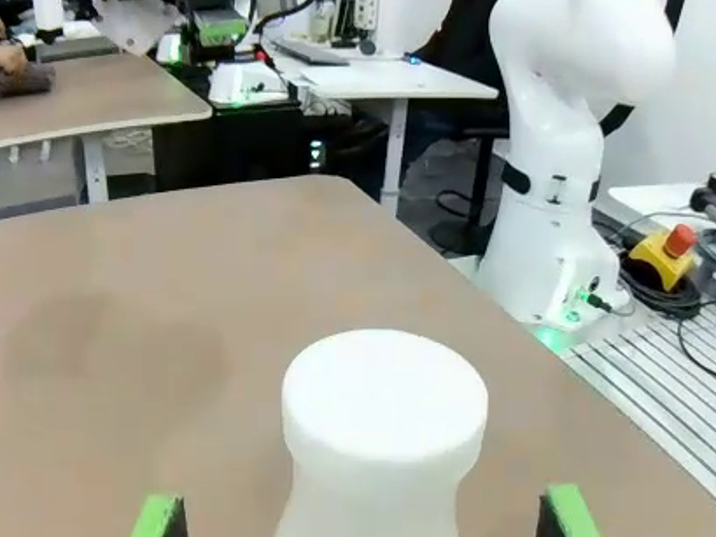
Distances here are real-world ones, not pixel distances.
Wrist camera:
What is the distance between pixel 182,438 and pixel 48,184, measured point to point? 3.23 m
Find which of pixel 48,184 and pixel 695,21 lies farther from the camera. pixel 48,184
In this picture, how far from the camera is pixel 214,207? 0.69 m
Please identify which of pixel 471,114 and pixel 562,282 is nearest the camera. pixel 562,282
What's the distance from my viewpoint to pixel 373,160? 2.31 m
